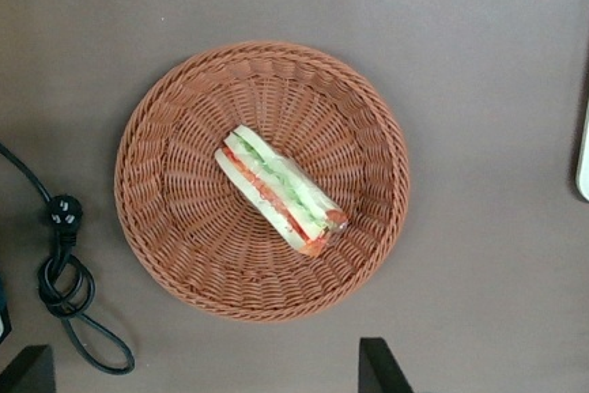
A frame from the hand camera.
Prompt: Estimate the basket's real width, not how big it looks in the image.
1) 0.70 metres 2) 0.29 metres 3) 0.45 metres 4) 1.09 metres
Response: 2)

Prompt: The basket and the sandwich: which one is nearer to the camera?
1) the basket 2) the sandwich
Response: 2)

